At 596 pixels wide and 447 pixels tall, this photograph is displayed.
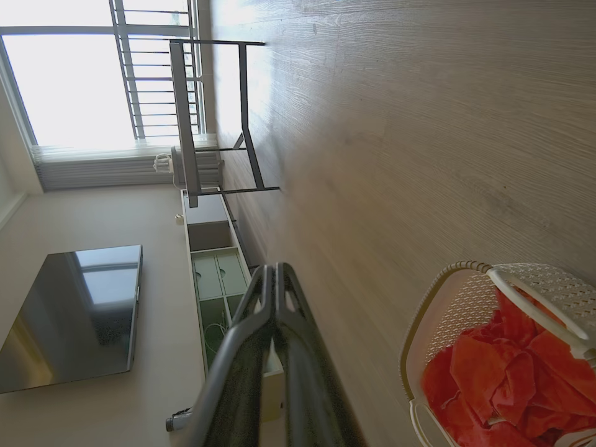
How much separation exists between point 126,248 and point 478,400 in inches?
99.66

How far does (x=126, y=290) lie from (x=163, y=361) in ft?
1.941

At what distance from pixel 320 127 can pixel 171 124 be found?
301.8 cm

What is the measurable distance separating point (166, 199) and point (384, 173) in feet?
9.741

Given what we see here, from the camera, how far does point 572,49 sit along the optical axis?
0.385 m

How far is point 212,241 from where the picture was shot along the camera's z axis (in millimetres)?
2327

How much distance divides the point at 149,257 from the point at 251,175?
1114mm

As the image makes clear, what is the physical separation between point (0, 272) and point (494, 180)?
10.083 feet

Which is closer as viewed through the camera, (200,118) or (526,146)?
(526,146)

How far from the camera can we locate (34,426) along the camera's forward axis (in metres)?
1.320

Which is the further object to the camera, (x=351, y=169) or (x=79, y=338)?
(x=79, y=338)

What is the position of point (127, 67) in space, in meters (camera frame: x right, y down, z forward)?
(-1.798, -1.650, 3.079)

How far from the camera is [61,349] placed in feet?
5.151

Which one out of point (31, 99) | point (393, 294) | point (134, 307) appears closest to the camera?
point (393, 294)

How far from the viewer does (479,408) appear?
441 millimetres

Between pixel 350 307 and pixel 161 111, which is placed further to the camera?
pixel 161 111

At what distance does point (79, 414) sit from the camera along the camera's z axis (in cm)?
140.0

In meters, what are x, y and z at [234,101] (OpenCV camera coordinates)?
(-0.462, -0.900, 2.228)

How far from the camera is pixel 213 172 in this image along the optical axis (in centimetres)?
348.4

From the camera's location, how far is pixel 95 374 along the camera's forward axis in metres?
1.491

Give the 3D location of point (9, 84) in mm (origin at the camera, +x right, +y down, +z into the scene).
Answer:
(-2808, -1357, 2681)

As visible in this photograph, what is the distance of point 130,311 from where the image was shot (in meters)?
1.836

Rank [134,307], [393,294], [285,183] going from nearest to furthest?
[393,294] → [285,183] → [134,307]
